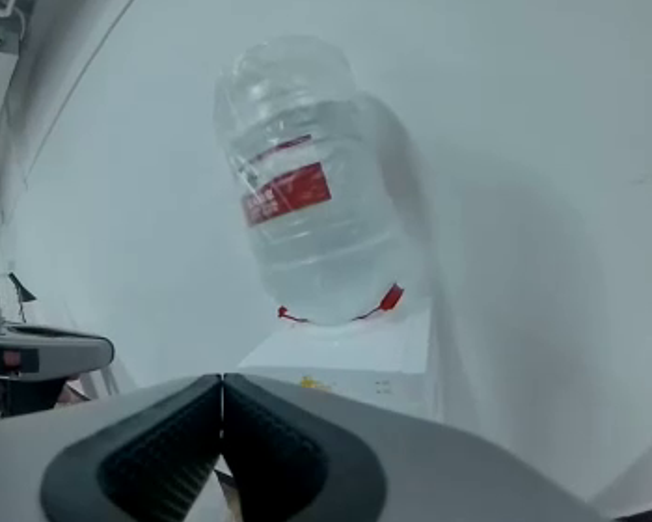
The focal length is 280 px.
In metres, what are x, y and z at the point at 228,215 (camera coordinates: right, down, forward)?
(-0.247, -0.117, 0.686)

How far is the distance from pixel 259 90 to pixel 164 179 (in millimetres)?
551

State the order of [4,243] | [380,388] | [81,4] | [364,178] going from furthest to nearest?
[4,243], [81,4], [364,178], [380,388]

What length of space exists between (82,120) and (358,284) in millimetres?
1322

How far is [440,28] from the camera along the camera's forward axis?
428mm

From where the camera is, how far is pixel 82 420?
0.057m

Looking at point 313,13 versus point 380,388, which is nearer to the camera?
point 380,388

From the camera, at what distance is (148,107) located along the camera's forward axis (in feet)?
2.260

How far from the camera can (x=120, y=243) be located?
2.913 ft

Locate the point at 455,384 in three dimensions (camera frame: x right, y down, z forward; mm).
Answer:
(274, 251, 581)

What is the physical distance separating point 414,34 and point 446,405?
0.726 meters

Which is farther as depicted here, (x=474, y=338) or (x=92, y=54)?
(x=92, y=54)

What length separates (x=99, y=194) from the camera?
87.5cm

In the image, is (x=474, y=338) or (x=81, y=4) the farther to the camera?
(x=81, y=4)

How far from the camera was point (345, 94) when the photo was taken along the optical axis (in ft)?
1.346

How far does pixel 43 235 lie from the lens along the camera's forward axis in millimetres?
1208

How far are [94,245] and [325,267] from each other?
1161 mm

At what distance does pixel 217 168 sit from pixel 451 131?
0.537 m

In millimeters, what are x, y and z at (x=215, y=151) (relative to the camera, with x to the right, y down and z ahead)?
(-275, -284, 652)

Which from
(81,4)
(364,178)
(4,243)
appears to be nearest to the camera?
(364,178)

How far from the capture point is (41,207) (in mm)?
1144

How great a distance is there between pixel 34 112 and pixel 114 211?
1.213 metres

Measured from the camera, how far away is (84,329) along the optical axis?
46.90 inches
